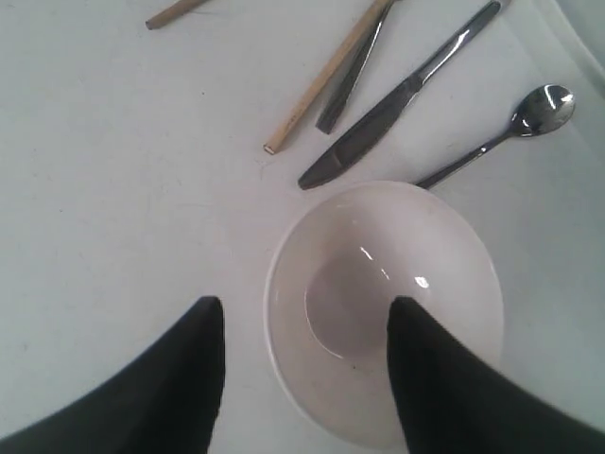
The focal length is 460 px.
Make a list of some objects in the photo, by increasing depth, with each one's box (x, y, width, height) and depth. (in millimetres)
1. metal knife: [299, 0, 211, 189]; 273 mm
2. metal spoon: [416, 84, 160, 105]; 306 mm

